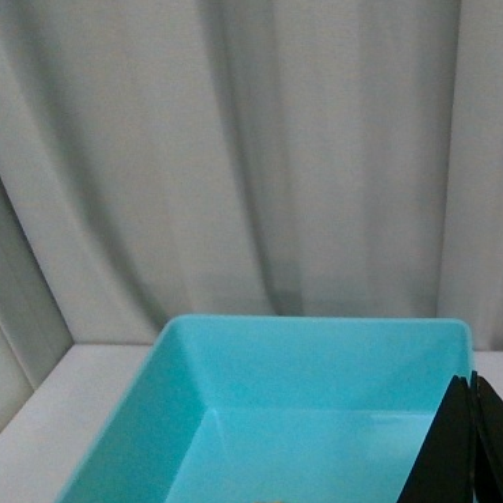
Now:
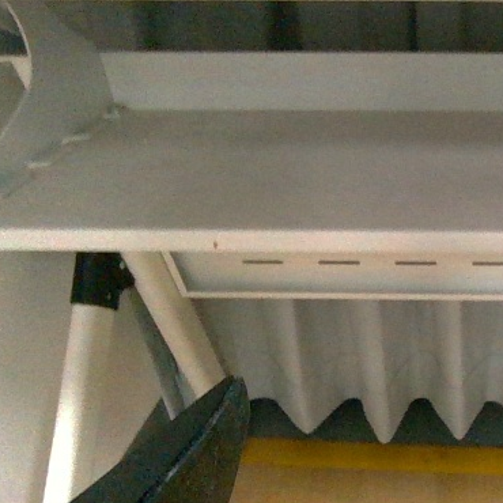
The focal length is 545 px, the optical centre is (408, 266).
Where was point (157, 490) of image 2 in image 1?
on the gripper
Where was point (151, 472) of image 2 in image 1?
on the gripper
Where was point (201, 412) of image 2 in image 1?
on the gripper
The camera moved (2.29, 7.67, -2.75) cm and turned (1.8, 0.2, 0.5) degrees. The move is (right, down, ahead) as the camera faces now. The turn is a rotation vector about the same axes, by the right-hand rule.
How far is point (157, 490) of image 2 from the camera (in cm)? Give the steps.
Same point in image 1: it moves with the camera, so can't triangulate
Estimated depth ≈ 7.1 cm
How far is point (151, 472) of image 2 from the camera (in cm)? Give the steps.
Same point in image 1: it moves with the camera, so can't triangulate
Estimated depth ≈ 7.3 cm
